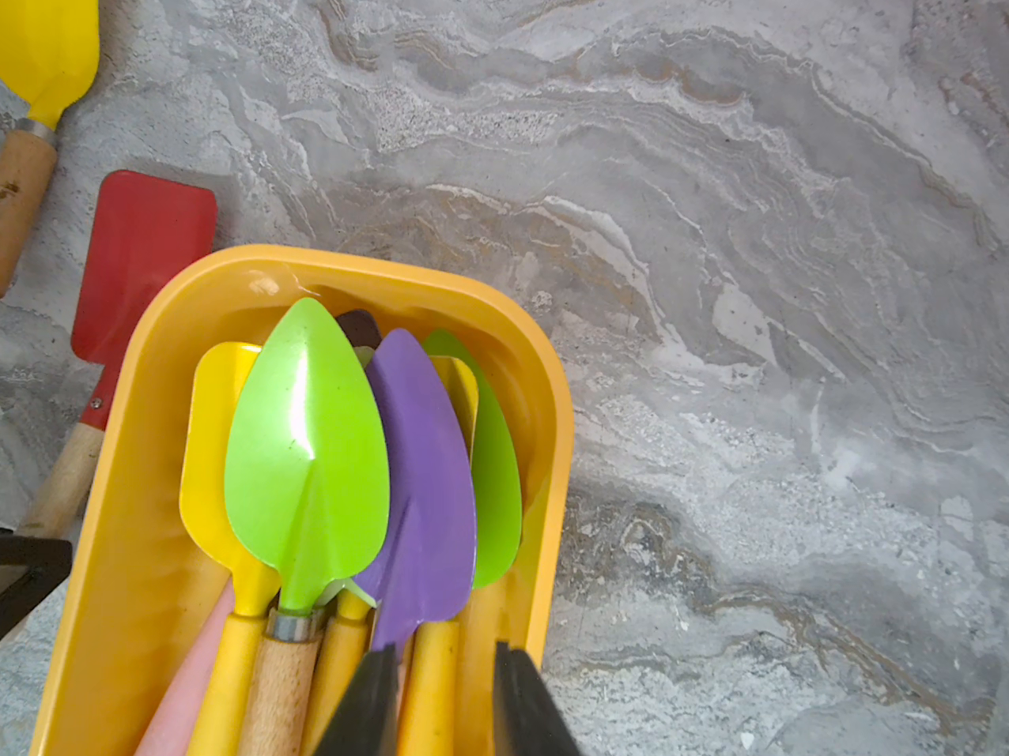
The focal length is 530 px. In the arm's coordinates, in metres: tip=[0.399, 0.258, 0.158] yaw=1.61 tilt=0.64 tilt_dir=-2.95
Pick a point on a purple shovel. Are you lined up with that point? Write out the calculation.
Purple shovel: pixel (429, 483)
Spot straight below the gripper: (489, 565)
Offset right in the image ≈ -0.020 m
Offset up in the image ≈ 0.031 m
Image right, in the arm's axes = (cos(yaw), sin(yaw)) = (cos(1.61), sin(1.61)) = (-0.039, 0.999)
Image up, in the arm's axes = (-sin(yaw), cos(yaw)) = (-0.999, -0.039)
Move = offset right · image right + offset up · image up = -0.020 · (-0.039, 0.999) + 0.031 · (-0.999, -0.039) = (-0.030, -0.021) m
Target = tip + move = (0.399, 0.258) + (-0.030, -0.021) = (0.369, 0.237) m
Length of the move = √((-0.030)² + (-0.021)²) = 0.037 m
Lined up (within 0.02 m)? 0.037 ≥ 0.02, so no
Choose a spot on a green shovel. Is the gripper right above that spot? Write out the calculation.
Green shovel: pixel (304, 448)
Spot straight below the gripper: (489, 565)
Offset right in the image ≈ -0.064 m
Offset up in the image ≈ 0.042 m
Image right, in the arm's axes = (cos(yaw), sin(yaw)) = (cos(1.61), sin(1.61)) = (-0.039, 0.999)
Image up, in the arm's axes = (-sin(yaw), cos(yaw)) = (-0.999, -0.039)
Move = offset right · image right + offset up · image up = -0.064 · (-0.039, 0.999) + 0.042 · (-0.999, -0.039) = (-0.039, -0.066) m
Target = tip + move = (0.399, 0.258) + (-0.039, -0.066) = (0.360, 0.192) m
Length of the move = √((-0.039)² + (-0.066)²) = 0.077 m
Lined up (within 0.02 m)? 0.077 ≥ 0.02, so no
